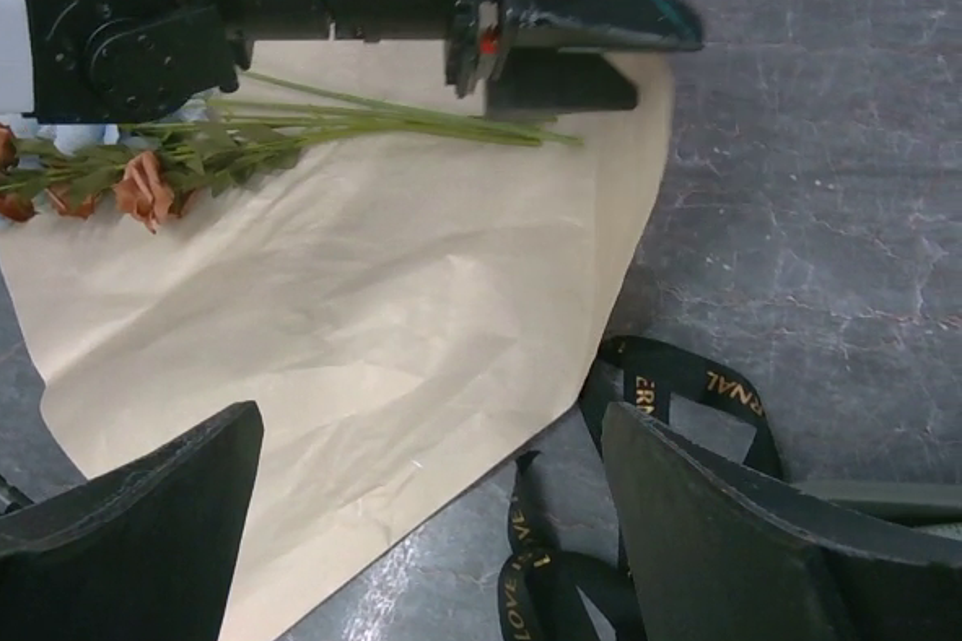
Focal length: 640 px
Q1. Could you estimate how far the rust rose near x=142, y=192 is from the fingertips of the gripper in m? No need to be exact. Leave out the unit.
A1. 0.39

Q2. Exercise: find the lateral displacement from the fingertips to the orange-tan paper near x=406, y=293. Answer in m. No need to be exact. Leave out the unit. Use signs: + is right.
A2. -0.02

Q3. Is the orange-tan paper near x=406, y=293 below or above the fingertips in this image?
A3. above

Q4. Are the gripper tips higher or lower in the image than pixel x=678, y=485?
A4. higher

